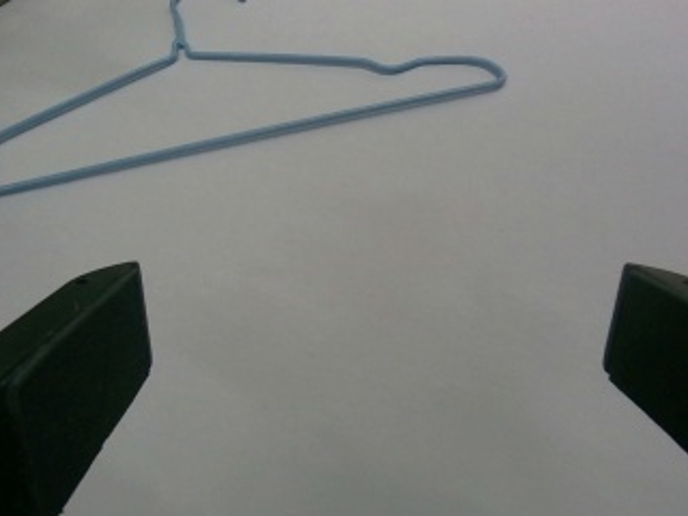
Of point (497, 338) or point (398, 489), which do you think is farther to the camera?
point (497, 338)

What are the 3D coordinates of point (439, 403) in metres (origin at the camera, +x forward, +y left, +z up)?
(0.184, -0.037, -0.057)

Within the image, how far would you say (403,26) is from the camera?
1.090 ft

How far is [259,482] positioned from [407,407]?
0.06m

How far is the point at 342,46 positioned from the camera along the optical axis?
32.4 centimetres

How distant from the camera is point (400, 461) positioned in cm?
17.3

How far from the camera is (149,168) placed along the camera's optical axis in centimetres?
26.8

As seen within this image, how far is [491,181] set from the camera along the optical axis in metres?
0.25

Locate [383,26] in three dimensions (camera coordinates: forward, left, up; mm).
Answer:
(334, -28, 165)

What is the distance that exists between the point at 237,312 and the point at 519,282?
0.13 metres

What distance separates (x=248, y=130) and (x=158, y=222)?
8.0 cm

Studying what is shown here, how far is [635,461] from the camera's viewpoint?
0.554 ft

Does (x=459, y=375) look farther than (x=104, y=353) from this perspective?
Yes

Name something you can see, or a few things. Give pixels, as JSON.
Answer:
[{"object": "hanger", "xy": [231, 97]}]

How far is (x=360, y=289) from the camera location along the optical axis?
0.21 metres

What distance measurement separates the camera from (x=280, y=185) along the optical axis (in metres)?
0.25

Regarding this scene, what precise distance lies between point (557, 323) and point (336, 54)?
8.89 inches
